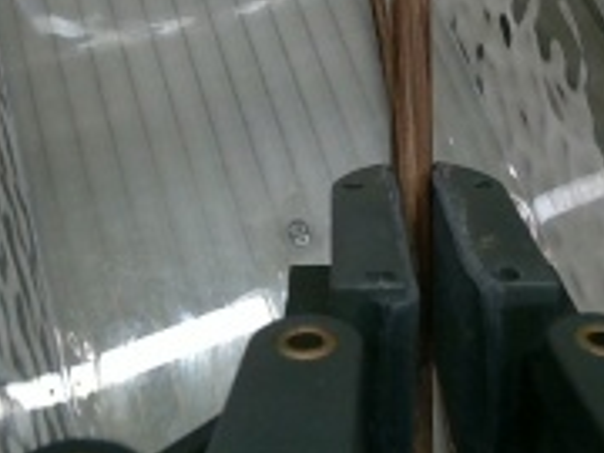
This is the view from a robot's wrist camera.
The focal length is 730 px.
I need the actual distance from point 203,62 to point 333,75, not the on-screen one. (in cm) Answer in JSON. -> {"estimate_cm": 4.4}
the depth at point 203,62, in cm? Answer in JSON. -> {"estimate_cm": 24.1}
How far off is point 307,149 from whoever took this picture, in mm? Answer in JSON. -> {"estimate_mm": 233}
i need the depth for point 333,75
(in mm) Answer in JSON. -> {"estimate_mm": 242}
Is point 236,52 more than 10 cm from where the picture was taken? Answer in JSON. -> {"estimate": true}
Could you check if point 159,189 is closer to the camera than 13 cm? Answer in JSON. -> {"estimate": false}
